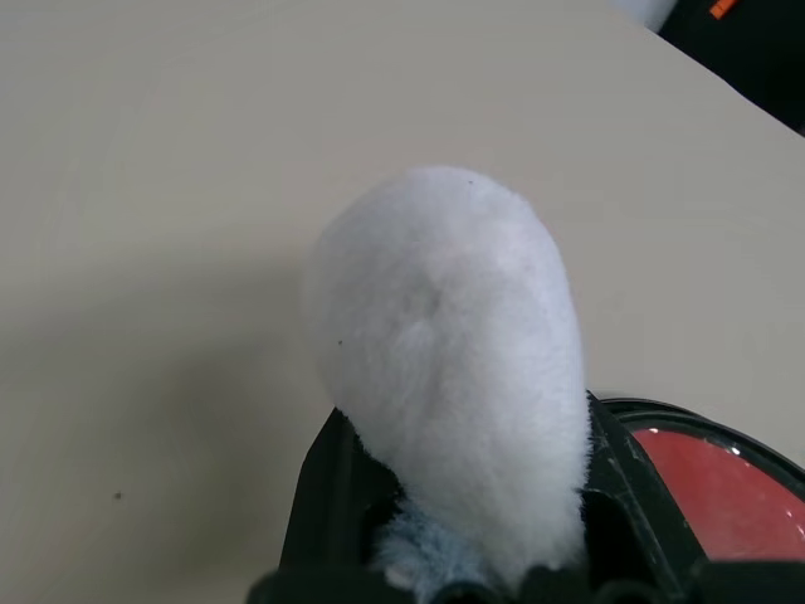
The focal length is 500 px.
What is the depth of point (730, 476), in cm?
19.6
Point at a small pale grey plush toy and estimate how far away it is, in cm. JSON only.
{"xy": [440, 315], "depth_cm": 6.0}
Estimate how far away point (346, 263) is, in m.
0.07
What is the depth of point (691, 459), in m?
0.20
